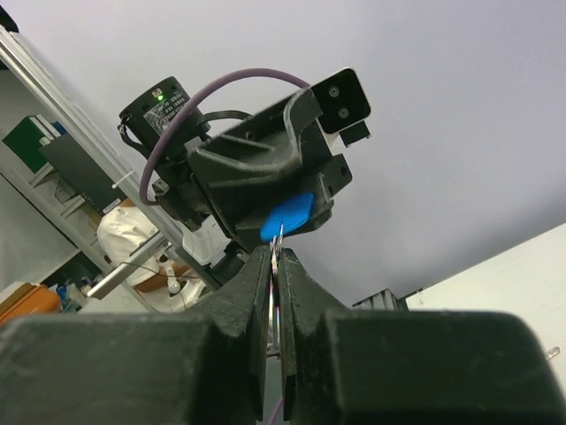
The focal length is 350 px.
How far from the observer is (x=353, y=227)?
717mm

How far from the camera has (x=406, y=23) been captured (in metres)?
0.550

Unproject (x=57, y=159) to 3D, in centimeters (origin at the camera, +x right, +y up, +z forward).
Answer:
(-53.4, 12.3, 82.4)

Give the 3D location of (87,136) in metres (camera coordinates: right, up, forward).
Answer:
(-0.372, 0.143, 0.666)

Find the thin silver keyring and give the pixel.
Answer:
[274, 264]

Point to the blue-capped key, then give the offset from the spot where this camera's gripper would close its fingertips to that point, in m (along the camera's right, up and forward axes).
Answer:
[287,217], offset (0.006, 0.016, 0.024)

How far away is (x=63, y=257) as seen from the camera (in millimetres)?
2805

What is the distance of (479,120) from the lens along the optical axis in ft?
1.979

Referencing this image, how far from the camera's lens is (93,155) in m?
0.679

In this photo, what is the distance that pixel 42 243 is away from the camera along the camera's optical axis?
273.2cm

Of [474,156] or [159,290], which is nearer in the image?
[474,156]

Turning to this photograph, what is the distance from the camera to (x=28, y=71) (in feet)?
2.063

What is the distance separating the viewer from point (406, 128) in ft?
2.038

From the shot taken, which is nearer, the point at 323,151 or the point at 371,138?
the point at 323,151

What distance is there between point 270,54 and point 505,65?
0.387m

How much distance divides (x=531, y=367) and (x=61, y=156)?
97.1 cm

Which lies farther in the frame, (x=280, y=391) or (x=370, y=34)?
(x=280, y=391)

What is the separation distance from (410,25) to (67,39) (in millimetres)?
593

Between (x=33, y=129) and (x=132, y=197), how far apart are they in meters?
2.482
